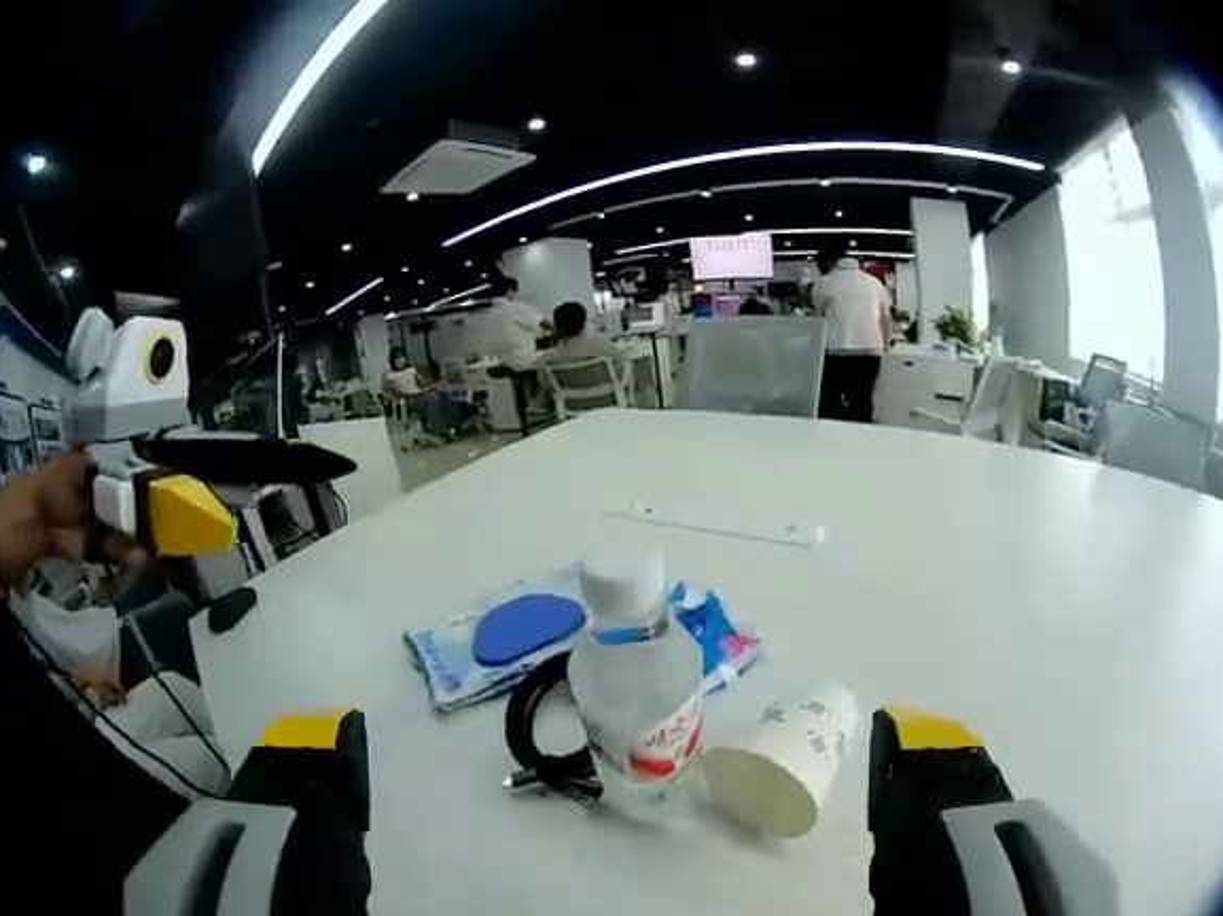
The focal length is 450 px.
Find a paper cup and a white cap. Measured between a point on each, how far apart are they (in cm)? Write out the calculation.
Paper cup: at (770, 779), depth ≈ 19.3 cm
White cap: at (619, 582), depth ≈ 16.5 cm
Offset in the image plane ≈ 13.7 cm
Depth offset = 19.3 - 16.5 = 2.8 cm
Straight-line distance = sqrt(offset in the image plane^2 + depth offset^2) = sqrt(13.7^2 + 2.8^2) = 14.0 cm
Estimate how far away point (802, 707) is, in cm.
22.4
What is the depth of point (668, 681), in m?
0.186
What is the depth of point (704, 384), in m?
1.267
